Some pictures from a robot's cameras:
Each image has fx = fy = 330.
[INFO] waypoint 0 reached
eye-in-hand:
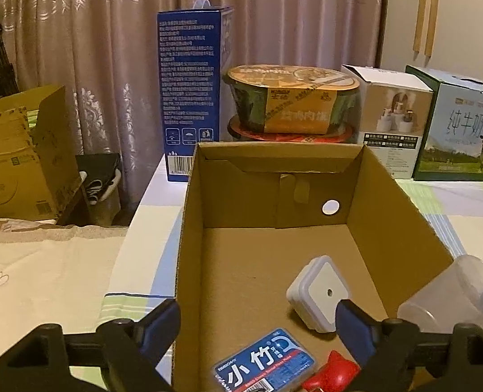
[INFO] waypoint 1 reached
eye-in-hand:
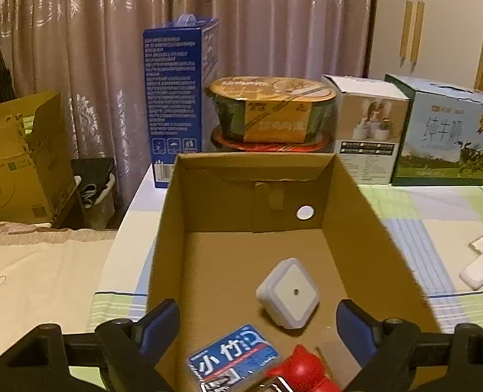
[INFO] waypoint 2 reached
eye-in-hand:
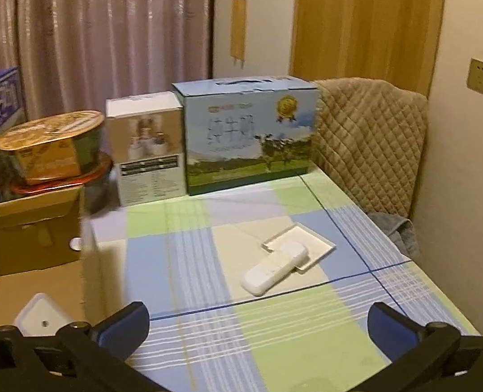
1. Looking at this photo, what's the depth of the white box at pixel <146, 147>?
Along the camera's viewing axis, the white box at pixel <146, 147> is 578 mm out.
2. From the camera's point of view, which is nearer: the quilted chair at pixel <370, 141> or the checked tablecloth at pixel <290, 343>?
Between the quilted chair at pixel <370, 141> and the checked tablecloth at pixel <290, 343>, the one more in the foreground is the checked tablecloth.
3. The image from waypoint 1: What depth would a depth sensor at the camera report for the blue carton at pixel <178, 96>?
The range from the camera to the blue carton at pixel <178, 96> is 495 mm.
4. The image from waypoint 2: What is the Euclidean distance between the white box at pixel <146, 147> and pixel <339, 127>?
In the real scene, the white box at pixel <146, 147> and pixel <339, 127> are separated by 485 mm, point to point.
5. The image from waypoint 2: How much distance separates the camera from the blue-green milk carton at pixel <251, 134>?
The depth of the blue-green milk carton at pixel <251, 134> is 638 mm.
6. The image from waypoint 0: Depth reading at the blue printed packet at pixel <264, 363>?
The z-distance from the camera to the blue printed packet at pixel <264, 363> is 256 mm.
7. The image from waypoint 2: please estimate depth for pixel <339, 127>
The photo places pixel <339, 127> at a depth of 813 mm.
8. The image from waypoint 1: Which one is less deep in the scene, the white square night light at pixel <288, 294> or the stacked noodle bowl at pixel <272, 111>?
Of the two, the white square night light at pixel <288, 294> and the stacked noodle bowl at pixel <272, 111>, the one nearest the camera is the white square night light.
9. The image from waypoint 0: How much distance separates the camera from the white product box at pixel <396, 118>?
From where the picture was taken, the white product box at pixel <396, 118> is about 515 mm away.
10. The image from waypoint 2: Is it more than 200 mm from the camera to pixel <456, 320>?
Yes
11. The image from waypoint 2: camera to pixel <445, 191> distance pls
The estimated depth of pixel <445, 191> from the camera is 917 mm.
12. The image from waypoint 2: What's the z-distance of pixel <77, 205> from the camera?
The camera is separated from pixel <77, 205> by 436 mm.
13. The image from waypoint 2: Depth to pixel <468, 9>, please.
Pixel <468, 9> appears at a camera distance of 687 mm.
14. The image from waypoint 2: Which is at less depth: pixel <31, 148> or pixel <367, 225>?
Comparing pixel <31, 148> and pixel <367, 225>, the smaller distance from the camera belongs to pixel <31, 148>.
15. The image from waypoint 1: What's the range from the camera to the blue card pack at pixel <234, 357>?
The blue card pack at pixel <234, 357> is at a depth of 286 mm.
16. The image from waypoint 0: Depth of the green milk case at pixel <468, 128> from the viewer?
Seen from the camera, the green milk case at pixel <468, 128> lies at a depth of 518 mm.
